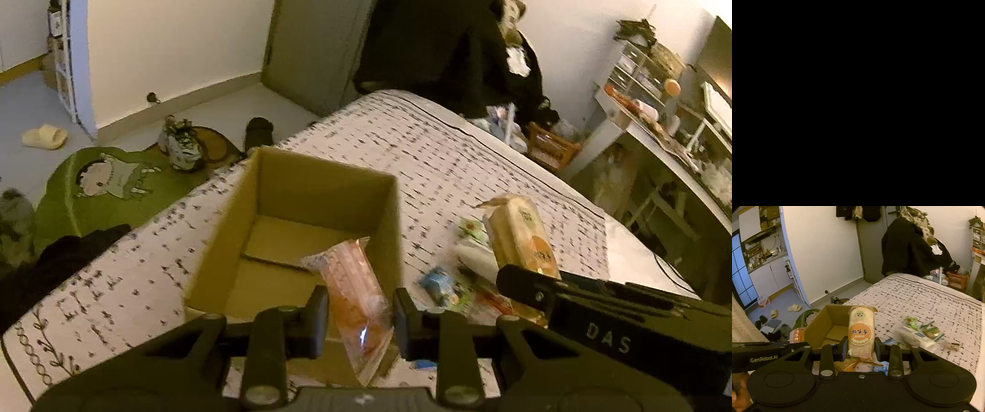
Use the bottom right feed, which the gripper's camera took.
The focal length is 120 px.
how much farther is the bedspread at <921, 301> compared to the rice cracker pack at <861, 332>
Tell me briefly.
The bedspread at <921, 301> sits 34 centimeters further back.

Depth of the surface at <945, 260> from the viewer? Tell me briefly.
62 centimeters from the camera.

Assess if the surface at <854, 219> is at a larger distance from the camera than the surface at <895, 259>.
Yes.

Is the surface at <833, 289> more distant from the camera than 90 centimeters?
Yes.

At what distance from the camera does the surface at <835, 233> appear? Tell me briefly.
124 centimeters, roughly.

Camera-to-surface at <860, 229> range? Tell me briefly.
The depth is 137 centimeters.

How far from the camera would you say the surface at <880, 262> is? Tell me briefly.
I'd say 145 centimeters.

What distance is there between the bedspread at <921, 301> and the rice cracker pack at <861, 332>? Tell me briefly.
roughly 44 centimeters

